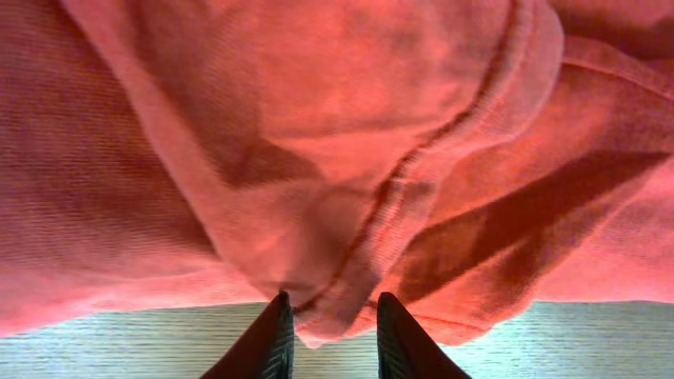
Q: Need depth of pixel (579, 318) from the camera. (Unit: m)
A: Estimated at 0.151 metres.
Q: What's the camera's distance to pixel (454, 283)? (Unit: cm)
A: 10.5 centimetres.
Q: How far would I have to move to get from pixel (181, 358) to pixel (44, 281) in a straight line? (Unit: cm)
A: I'd say 6.9 centimetres.
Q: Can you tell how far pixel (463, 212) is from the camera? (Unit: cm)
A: Roughly 10.3 centimetres.
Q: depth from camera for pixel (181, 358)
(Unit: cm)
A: Looks like 13.2 centimetres.
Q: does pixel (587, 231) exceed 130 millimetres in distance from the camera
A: No.
